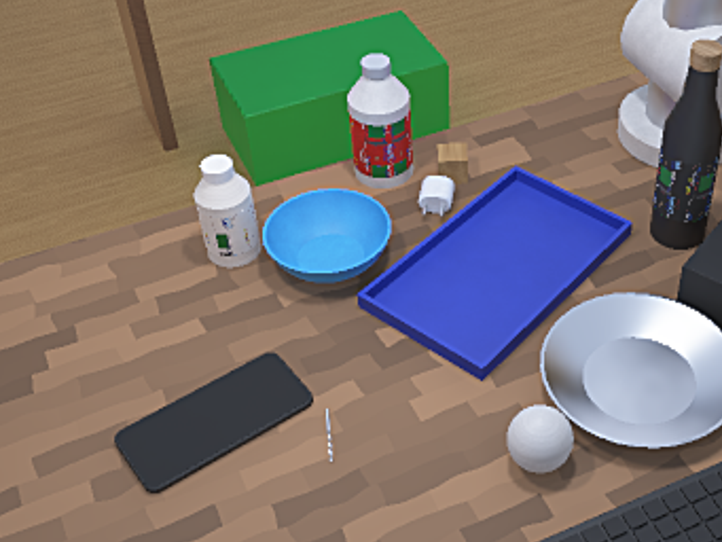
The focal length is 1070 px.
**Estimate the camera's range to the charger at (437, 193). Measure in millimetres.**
1150 millimetres.

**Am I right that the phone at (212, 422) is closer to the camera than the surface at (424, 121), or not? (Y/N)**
Y.

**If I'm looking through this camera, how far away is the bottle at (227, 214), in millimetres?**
1082 millimetres.

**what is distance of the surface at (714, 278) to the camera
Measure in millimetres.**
978 millimetres.

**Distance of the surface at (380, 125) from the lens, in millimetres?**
1144 millimetres.

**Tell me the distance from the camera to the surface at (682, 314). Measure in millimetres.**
1002 millimetres.

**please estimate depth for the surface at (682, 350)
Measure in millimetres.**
989 millimetres.

